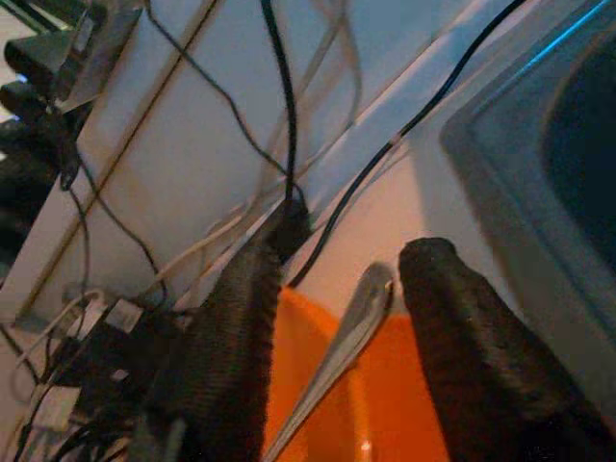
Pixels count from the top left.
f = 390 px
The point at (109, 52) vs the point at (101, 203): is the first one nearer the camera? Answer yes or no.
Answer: yes
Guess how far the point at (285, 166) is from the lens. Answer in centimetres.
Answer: ~38.1 centimetres
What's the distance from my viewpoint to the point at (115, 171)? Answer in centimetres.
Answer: ~40.7 centimetres
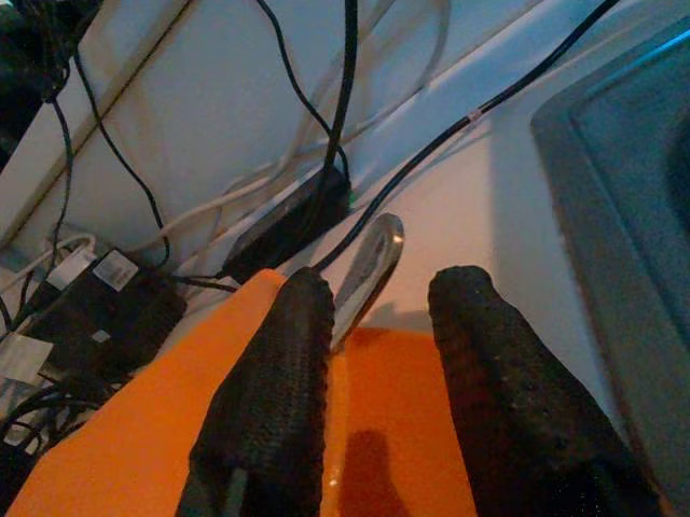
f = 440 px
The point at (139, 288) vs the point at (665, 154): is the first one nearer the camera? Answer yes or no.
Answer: no
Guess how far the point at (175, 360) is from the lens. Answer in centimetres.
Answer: ~19.4 centimetres
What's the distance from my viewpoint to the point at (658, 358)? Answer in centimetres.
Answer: ~11.6 centimetres
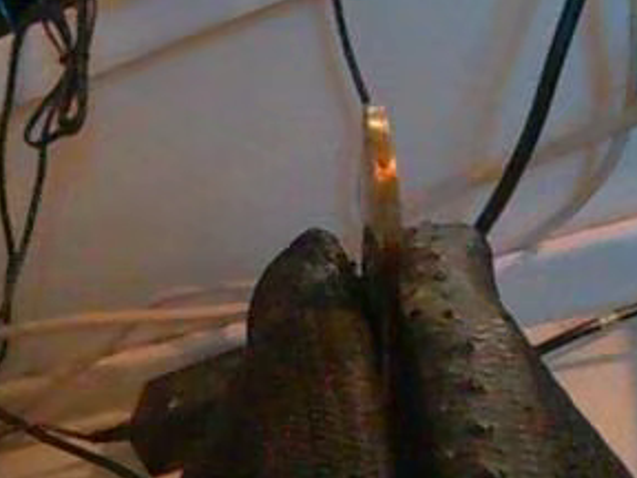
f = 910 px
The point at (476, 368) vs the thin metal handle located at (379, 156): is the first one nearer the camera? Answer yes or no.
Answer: yes
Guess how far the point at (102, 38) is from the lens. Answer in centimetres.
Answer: ~43.0 centimetres
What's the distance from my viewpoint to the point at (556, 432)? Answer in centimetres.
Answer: ~6.5 centimetres
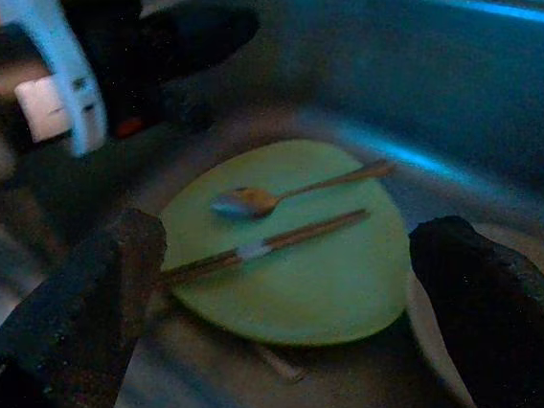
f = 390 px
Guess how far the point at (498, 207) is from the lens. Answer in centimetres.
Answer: ~35.6 centimetres
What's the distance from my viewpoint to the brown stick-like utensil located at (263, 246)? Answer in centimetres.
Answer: ~32.8 centimetres
